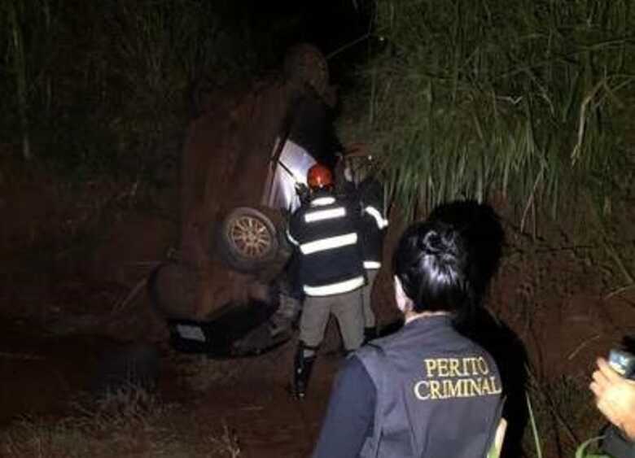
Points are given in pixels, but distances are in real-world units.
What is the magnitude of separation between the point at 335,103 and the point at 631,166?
8.86 ft

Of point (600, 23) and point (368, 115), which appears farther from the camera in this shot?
point (368, 115)

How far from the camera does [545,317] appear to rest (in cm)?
573

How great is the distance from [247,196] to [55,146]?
308 cm

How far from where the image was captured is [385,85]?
6.53 m

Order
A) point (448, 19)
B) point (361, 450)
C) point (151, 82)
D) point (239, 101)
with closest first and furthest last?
point (361, 450) < point (448, 19) < point (239, 101) < point (151, 82)

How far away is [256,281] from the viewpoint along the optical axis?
6.92 metres

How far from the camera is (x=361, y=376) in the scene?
7.47 ft

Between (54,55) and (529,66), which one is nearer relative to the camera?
(529,66)

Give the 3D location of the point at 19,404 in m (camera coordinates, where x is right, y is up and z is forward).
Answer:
(-2.07, -1.22, 6.18)

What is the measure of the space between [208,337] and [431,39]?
273 cm

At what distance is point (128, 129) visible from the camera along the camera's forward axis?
9.06 meters

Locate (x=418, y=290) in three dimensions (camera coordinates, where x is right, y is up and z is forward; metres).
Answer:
(0.26, -0.16, 2.35)

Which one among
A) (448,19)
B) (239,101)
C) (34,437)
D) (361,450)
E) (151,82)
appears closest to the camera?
(361,450)

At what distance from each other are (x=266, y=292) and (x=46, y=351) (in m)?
1.97

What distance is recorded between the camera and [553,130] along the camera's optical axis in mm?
5703

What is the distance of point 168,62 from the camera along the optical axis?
8.92 meters

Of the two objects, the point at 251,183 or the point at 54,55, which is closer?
the point at 251,183

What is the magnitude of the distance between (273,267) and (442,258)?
15.0ft

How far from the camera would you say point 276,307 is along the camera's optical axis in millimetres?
6988

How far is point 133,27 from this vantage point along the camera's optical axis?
352 inches

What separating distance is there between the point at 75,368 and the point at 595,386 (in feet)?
18.3

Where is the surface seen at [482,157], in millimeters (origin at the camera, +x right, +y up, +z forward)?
(1080, 469, 5840)
